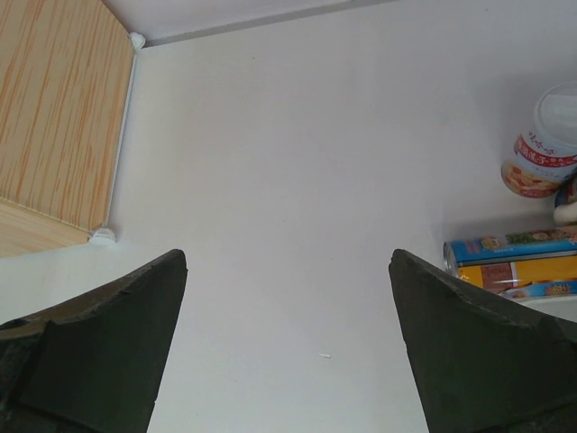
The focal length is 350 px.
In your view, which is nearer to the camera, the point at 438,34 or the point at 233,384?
the point at 233,384

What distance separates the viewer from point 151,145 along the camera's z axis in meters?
0.581

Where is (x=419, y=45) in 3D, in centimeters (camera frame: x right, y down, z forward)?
(18.7, -24.8, 50.8)

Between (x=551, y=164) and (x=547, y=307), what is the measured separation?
0.148 metres

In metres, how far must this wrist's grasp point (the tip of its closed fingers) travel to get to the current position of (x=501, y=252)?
0.274

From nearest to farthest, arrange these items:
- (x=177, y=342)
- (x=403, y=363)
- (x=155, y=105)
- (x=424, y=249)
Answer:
1. (x=403, y=363)
2. (x=424, y=249)
3. (x=177, y=342)
4. (x=155, y=105)

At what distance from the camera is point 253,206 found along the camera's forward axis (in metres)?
0.492

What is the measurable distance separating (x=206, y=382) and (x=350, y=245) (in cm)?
24.3

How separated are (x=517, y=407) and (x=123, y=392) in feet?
0.306

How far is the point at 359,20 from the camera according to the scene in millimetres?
553

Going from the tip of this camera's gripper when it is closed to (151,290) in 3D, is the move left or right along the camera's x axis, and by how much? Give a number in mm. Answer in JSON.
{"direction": "left", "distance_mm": 42}

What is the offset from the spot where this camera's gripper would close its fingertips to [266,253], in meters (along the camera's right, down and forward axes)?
(-0.031, 0.033, 0.315)

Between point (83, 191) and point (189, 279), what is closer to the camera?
point (189, 279)

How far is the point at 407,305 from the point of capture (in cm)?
12.7

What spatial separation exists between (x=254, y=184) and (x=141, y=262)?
0.654 feet

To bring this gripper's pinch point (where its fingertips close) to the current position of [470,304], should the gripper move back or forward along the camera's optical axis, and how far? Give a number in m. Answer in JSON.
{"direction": "back", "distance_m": 0.061}

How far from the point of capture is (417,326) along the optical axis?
0.117 metres

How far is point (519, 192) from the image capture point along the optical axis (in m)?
0.400

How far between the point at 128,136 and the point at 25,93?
6.37 inches

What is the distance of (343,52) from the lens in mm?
540

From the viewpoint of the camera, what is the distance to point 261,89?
21.98 inches

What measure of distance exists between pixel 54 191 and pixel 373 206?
16.96 inches

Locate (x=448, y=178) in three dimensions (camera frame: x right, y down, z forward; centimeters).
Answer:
(19.5, -4.7, 43.4)

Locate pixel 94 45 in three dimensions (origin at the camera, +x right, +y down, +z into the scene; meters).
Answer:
(-0.323, -0.279, 0.570)

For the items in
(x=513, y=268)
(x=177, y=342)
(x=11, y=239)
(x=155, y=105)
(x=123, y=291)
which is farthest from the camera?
(x=155, y=105)

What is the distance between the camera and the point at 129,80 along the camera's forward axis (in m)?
0.640

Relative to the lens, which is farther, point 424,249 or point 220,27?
point 220,27
